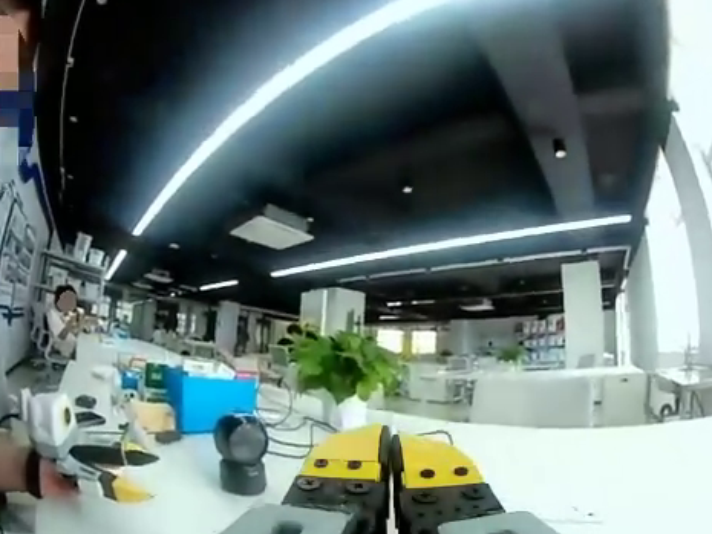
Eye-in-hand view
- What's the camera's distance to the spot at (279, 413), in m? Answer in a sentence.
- The spot at (279, 413) lies at roughly 1.047 meters from the camera.
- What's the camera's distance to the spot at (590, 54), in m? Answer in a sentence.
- The spot at (590, 54) lies at roughly 1.374 meters from the camera.
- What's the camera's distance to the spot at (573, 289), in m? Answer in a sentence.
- The spot at (573, 289) lies at roughly 4.339 meters from the camera.
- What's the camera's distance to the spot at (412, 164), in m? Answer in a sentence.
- The spot at (412, 164) lies at roughly 3.006 meters from the camera.
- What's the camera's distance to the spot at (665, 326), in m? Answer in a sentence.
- The spot at (665, 326) lies at roughly 2.222 meters from the camera.
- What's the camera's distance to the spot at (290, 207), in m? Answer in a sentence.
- The spot at (290, 207) lies at roughly 4.047 meters from the camera.
